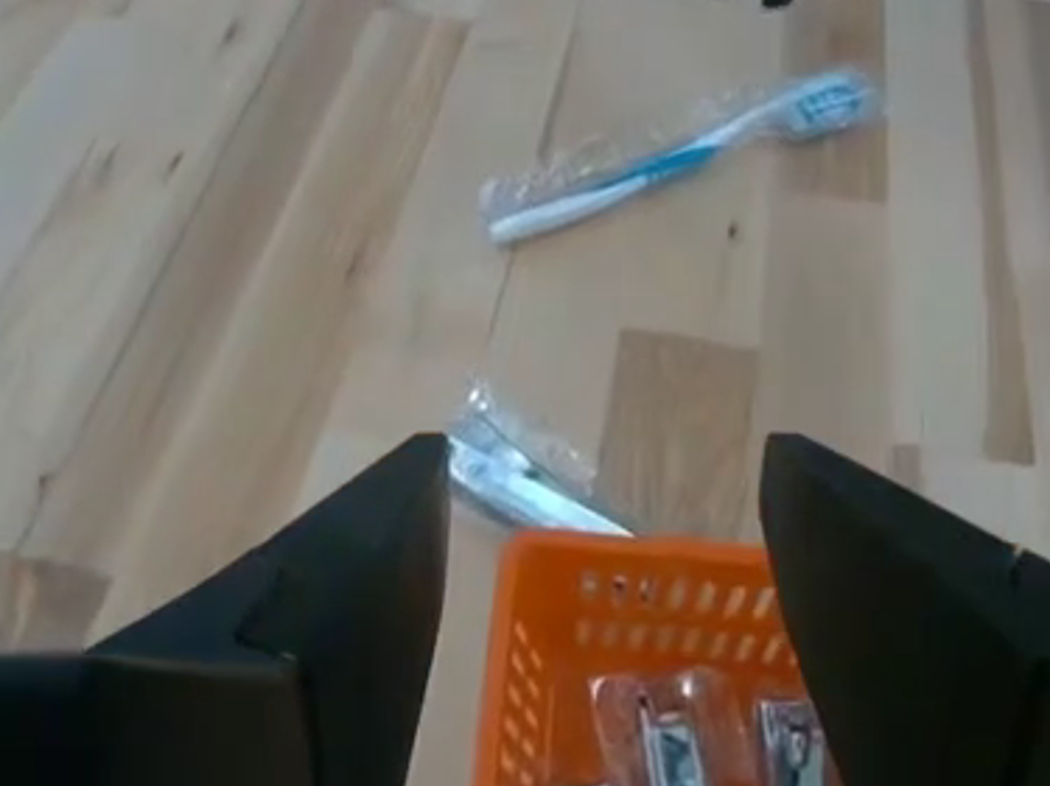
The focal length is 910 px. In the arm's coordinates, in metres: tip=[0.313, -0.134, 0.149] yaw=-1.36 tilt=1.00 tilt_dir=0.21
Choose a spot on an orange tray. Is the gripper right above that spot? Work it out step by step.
Orange tray: at (648, 605)
Where the gripper would land: (579, 756)
Error right in the picture ≈ 0.016 m
Error up in the picture ≈ 0.028 m
Picture right, in the arm's axes = (cos(yaw), sin(yaw)) = (cos(-1.36), sin(-1.36)) = (0.209, -0.978)
Picture up, in the arm's axes = (-sin(yaw), cos(yaw)) = (0.978, 0.209)
Move = error right × picture right + error up × picture up = 0.016 × (0.209, -0.978) + 0.028 × (0.978, 0.209) = (0.031, -0.010) m
New position = tip + move = (0.313, -0.134) + (0.031, -0.010) = (0.344, -0.144) m
Length of the move = √(0.031² + (-0.010)²) = 0.033 m
Lined up (within 0.02 m)? 0.033 ≥ 0.02, so no
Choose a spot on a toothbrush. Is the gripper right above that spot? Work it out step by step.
Toothbrush: at (821, 107)
Where the gripper would land: (579, 756)
Error right in the picture ≈ 0.105 m
Error up in the picture ≈ 0.243 m
Picture right, in the arm's axes = (cos(yaw), sin(yaw)) = (cos(-1.36), sin(-1.36)) = (0.209, -0.978)
Picture up, in the arm's axes = (-sin(yaw), cos(yaw)) = (0.978, 0.209)
Move = error right × picture right + error up × picture up = 0.105 × (0.209, -0.978) + 0.243 × (0.978, 0.209) = (0.260, -0.052) m
New position = tip + move = (0.313, -0.134) + (0.260, -0.052) = (0.573, -0.186) m
Length of the move = √(0.260² + (-0.052)²) = 0.265 m
Lined up (within 0.02 m)? 0.265 ≥ 0.02, so no
